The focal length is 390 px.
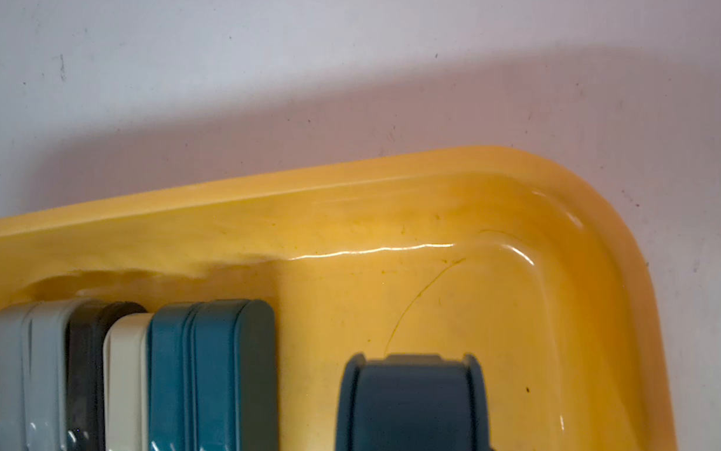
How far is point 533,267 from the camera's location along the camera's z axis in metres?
0.170

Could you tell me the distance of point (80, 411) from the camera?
0.736ft

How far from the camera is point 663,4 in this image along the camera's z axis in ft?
0.519

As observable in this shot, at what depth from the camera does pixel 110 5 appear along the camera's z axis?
0.921 feet

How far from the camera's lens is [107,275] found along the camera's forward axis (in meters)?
0.261

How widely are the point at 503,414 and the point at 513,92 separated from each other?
14.1 cm

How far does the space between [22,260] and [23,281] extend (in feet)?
0.141

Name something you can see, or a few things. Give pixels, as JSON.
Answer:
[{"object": "teal pliers", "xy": [410, 431]}]

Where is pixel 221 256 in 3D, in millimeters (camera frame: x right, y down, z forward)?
(-73, 17, 233)

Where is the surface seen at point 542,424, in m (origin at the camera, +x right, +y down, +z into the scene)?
(0.083, 0.085, 0.165)

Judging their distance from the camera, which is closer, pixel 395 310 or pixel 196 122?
pixel 395 310

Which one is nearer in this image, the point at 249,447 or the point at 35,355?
the point at 249,447

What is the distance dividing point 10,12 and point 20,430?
252mm

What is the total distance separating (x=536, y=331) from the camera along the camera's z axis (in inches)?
6.63

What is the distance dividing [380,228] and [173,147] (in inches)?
5.50

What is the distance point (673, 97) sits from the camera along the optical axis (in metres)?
0.153

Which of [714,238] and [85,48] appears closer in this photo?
[714,238]

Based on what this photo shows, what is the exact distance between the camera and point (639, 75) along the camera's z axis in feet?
0.523
